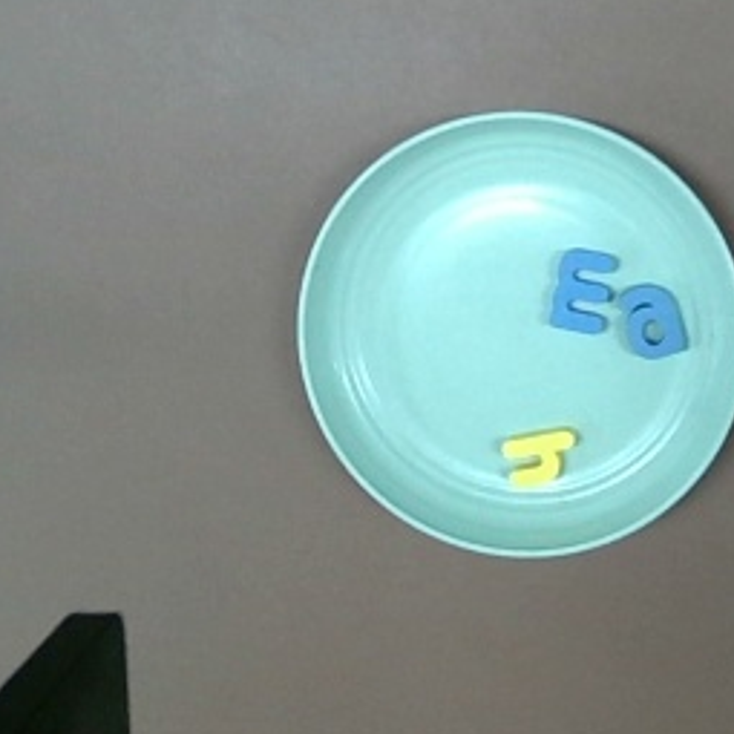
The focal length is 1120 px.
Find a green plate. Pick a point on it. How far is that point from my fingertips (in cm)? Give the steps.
Where the fingertips would meet: pixel (456, 678), depth: about 16.4 cm
Green plate: pixel (438, 358), depth: about 52.0 cm
Ahead = object depth - fingertip depth = 52.0 - 16.4 = 35.6 cm
Right of the fingertips: about -3.0 cm
Down from the fingertips: about -1.5 cm
Straight-line distance = sqrt(ahead^2 + right^2 + down^2) = sqrt(35.6^2 + (-3.0)^2 + (-1.5)^2) = 35.8 cm
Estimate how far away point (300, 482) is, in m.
0.542
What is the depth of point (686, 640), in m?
0.527
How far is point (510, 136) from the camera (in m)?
0.491
